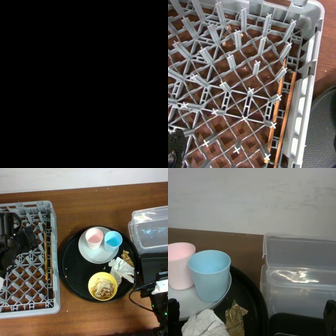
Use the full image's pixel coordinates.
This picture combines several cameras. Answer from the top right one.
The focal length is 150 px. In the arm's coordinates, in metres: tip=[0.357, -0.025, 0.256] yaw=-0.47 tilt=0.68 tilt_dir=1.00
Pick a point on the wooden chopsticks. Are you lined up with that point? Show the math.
Wooden chopsticks: pixel (286, 113)
Where the gripper would land if lowered straight down: (250, 123)
Error right in the image ≈ 0.082 m
Error up in the image ≈ 0.022 m
Image right, in the arm's axes = (cos(yaw), sin(yaw)) = (cos(-0.47), sin(-0.47)) = (0.892, -0.453)
Image up, in the arm's axes = (-sin(yaw), cos(yaw)) = (0.453, 0.892)
Move = error right × image right + error up × image up = 0.082 × (0.892, -0.453) + 0.022 × (0.453, 0.892) = (0.083, -0.018) m
Goal = tip + move = (0.357, -0.025) + (0.083, -0.018) = (0.440, -0.043) m
Distance to move = √(0.083² + (-0.018)²) = 0.085 m
Lined up (within 0.02 m)? 0.085 ≥ 0.02, so no
